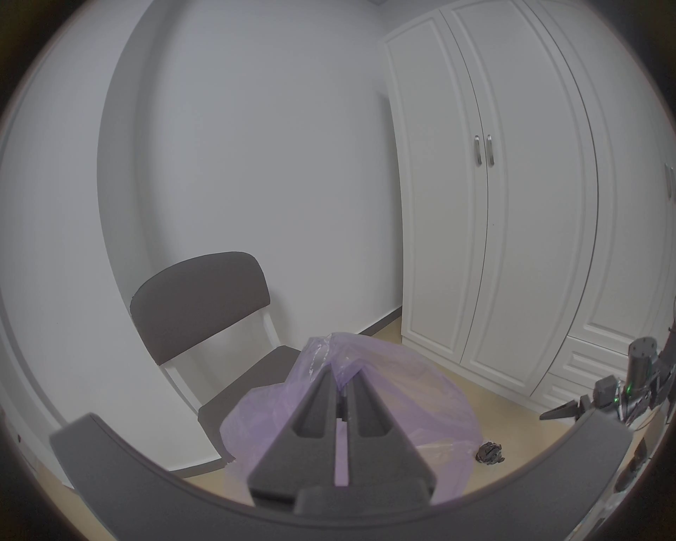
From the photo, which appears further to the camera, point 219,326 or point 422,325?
point 422,325

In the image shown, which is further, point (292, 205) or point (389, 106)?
point (389, 106)

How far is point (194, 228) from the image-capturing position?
535 millimetres

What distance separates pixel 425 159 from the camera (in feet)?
2.13

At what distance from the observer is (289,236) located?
2.504ft

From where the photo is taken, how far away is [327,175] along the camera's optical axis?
2.619ft

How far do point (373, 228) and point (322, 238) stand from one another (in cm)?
35.4

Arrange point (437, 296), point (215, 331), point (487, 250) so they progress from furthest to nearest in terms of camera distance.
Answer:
1. point (437, 296)
2. point (487, 250)
3. point (215, 331)

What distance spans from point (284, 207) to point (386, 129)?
0.85 metres

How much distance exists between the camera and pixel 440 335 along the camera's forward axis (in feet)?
2.75

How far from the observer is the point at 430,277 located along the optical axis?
0.82 meters

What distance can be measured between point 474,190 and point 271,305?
3.092ft

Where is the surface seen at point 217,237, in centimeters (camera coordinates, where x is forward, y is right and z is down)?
(59.2, -44.0, -12.6)

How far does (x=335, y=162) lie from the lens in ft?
2.65

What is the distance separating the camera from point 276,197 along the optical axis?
691 millimetres

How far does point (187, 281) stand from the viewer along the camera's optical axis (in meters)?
0.37

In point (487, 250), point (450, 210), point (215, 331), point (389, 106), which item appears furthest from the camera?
point (389, 106)

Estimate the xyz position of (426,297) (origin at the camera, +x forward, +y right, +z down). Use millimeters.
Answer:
(865, 456, 134)

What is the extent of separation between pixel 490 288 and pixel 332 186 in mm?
827

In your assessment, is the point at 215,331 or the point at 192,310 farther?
the point at 215,331

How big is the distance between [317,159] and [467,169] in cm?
62.8

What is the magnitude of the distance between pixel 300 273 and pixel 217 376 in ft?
2.03

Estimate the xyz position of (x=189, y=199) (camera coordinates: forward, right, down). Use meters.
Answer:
(0.503, -0.515, -0.252)
